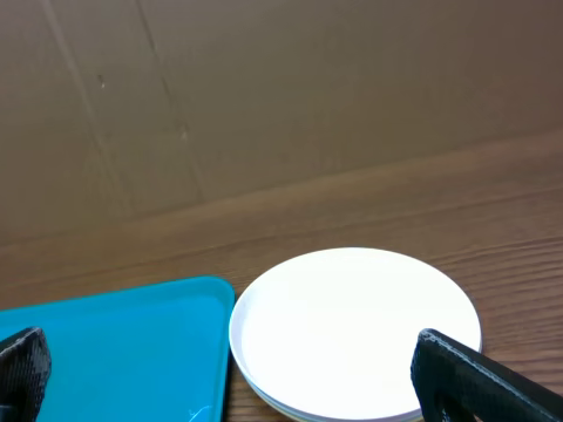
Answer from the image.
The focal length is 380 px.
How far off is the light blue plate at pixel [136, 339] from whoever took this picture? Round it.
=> 0.39 m.
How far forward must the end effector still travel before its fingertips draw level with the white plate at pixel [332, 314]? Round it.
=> 0.20 m.
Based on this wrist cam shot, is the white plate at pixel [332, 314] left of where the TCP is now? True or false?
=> False.
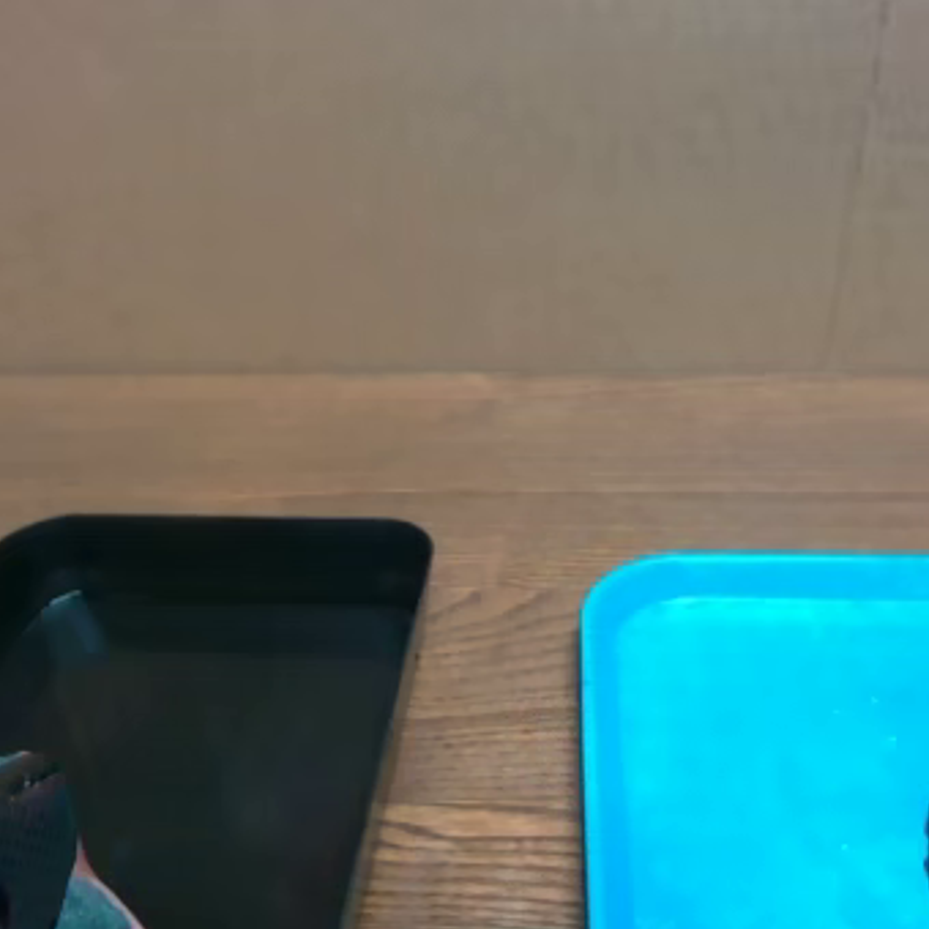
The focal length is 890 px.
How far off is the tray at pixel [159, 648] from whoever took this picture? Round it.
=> 0.37 m.
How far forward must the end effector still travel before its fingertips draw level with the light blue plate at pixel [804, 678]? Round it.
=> 0.21 m.
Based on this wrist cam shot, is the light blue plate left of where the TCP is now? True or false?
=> False.
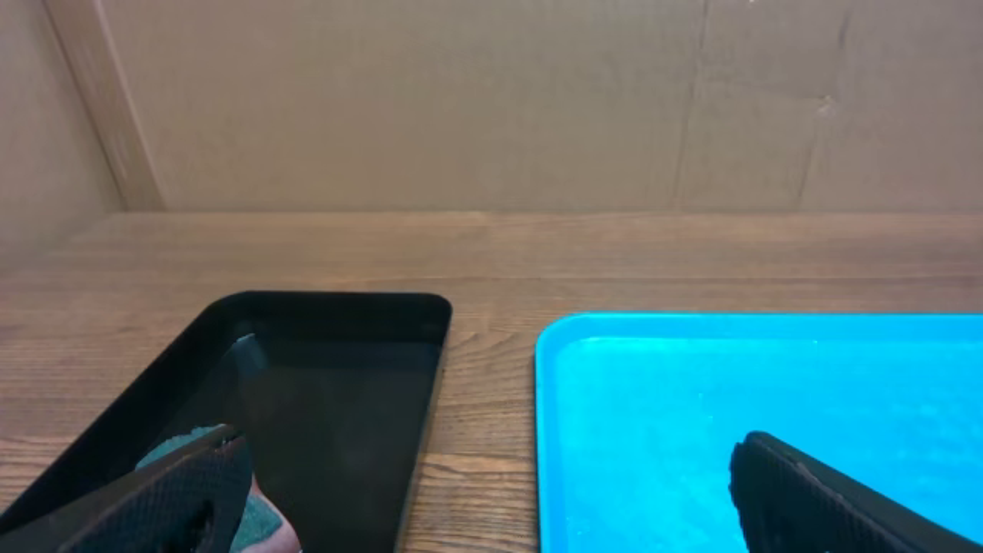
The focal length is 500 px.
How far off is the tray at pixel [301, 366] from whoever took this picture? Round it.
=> 0.37 m.
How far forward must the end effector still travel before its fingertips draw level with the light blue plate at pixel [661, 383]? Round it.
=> 0.21 m.
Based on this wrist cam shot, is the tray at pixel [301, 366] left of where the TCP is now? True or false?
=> True.
